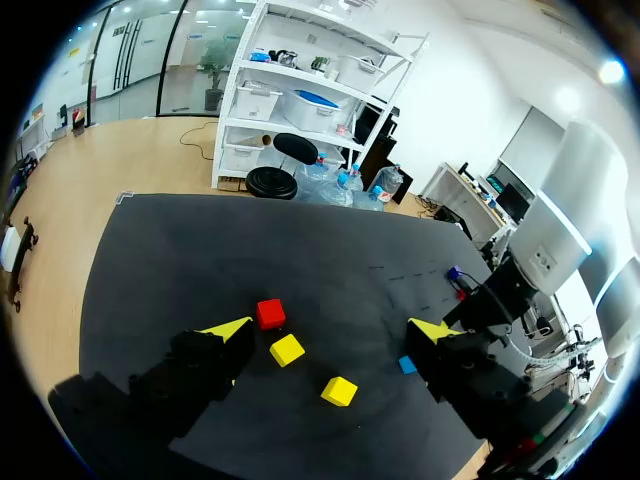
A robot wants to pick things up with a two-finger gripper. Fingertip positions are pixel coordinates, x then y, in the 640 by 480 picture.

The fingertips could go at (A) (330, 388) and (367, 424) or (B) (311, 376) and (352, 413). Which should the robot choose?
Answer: B

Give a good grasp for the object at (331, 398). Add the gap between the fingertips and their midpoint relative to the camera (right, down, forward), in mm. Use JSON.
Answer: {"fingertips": [[326, 411], [343, 374]], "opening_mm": 60, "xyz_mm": [8, 193, 224]}

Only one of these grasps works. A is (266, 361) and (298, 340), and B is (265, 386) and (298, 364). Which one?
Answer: A

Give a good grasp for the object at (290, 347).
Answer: [[267, 363], [300, 342]]

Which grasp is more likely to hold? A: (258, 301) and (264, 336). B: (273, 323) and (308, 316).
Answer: A

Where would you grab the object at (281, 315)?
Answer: [[249, 321], [286, 314]]

